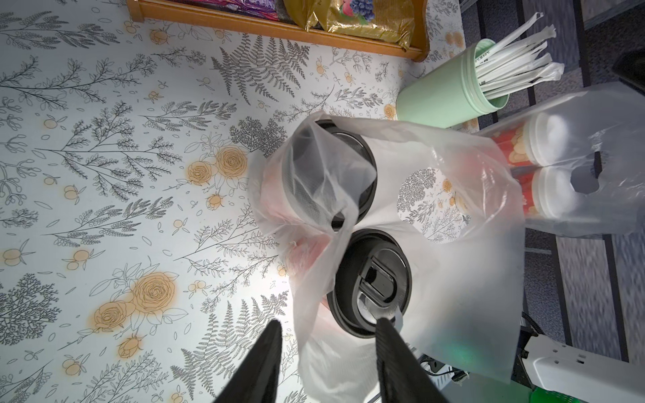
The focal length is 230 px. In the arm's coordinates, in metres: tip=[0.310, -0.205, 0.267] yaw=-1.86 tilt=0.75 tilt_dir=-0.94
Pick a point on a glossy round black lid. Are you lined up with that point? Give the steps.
Glossy round black lid: pixel (369, 282)
Spot straight below the gripper: (236, 258)
Error right in the picture: about 0.079 m
Error up in the picture: about -0.004 m
Picture right, in the arm's axes = (cos(yaw), sin(yaw)) = (cos(-1.86), sin(-1.86)) = (-0.285, -0.958)
Picture up, in the arm's axes = (-sin(yaw), cos(yaw)) = (0.958, -0.285)
Move = error right * picture right + error up * picture up = 0.079 * (-0.285, -0.958) + (-0.004) * (0.958, -0.285) = (-0.026, -0.075) m
New position = tip + move = (0.310, -0.205) + (-0.026, -0.075) = (0.284, -0.280) m
Distance to move = sqrt((-0.026)^2 + (-0.075)^2) = 0.079 m
Lined up (within 0.02 m)? 0.079 >= 0.02, so no
